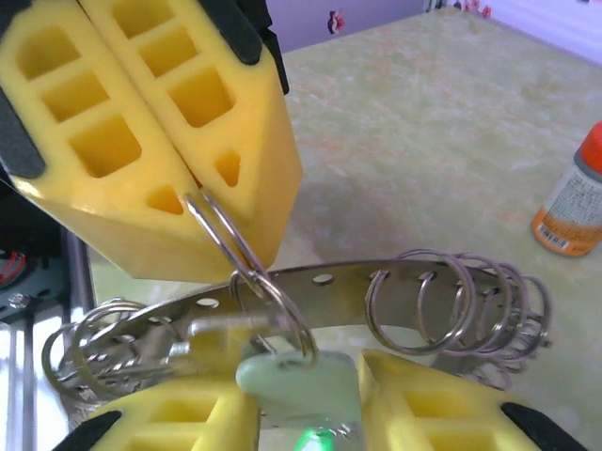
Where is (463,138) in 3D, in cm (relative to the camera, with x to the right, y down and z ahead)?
(19.1, -10.5, 43.5)

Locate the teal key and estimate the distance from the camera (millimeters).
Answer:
[299,383], 79 millimeters

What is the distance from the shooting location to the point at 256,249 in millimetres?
64

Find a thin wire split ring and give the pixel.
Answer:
[222,242]

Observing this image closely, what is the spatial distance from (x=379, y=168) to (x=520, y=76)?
29.3 cm

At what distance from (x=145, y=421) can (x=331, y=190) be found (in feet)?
1.12

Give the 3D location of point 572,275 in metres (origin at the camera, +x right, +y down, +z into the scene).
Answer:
(0.229, 0.042, 0.309)

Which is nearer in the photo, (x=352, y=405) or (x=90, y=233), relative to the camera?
(x=90, y=233)

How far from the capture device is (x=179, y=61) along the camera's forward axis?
0.07 metres

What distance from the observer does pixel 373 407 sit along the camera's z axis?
0.07 m

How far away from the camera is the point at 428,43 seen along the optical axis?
601 millimetres

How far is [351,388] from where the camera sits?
0.263 feet

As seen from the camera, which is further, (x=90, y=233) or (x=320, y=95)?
(x=320, y=95)

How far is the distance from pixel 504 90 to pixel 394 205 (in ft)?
0.91

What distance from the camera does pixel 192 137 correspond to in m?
0.06

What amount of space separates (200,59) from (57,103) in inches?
1.07

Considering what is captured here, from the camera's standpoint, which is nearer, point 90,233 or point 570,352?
point 90,233

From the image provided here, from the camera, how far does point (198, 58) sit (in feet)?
0.22

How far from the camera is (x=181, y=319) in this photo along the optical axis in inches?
3.73
